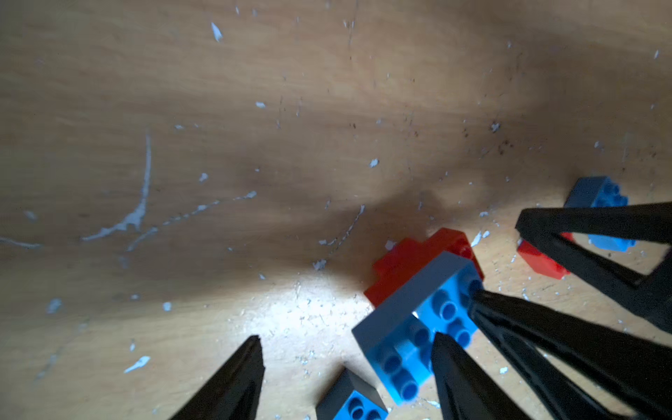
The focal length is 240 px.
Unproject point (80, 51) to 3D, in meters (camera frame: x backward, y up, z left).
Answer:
(-0.108, 0.069, 0.120)

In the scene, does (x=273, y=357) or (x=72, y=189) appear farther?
(x=273, y=357)

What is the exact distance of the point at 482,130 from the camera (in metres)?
0.17

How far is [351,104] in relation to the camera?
14.5cm

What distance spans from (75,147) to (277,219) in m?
0.10

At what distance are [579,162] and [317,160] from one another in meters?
0.23

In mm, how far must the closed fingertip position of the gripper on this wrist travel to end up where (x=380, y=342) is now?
19

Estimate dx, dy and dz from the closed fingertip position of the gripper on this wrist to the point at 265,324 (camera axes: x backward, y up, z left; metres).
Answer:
(-0.048, -0.014, 0.047)

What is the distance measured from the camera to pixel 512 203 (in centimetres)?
19.0

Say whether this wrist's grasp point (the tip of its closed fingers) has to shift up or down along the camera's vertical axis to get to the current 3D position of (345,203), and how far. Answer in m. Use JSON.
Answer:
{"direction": "up", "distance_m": 0.056}

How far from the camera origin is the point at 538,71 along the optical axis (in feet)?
0.61

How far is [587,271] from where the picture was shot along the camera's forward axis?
4.47 inches

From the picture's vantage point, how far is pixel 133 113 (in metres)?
0.12

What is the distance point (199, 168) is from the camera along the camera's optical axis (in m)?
0.12

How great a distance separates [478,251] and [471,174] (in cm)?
5.7

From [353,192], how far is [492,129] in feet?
0.39

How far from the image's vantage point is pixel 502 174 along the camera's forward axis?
0.606ft

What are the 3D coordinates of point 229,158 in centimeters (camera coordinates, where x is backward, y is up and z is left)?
(-12.9, 2.8, 6.2)

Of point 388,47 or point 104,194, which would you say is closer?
point 104,194

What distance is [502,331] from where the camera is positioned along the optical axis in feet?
0.36

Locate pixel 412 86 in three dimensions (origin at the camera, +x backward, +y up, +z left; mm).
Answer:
(-156, 78, -46)

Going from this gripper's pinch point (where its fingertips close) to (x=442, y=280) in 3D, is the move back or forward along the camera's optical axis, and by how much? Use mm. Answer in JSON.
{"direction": "forward", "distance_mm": 20}

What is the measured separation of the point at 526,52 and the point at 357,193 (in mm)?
170

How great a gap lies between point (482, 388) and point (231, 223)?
5.01 inches

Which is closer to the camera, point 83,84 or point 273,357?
point 83,84
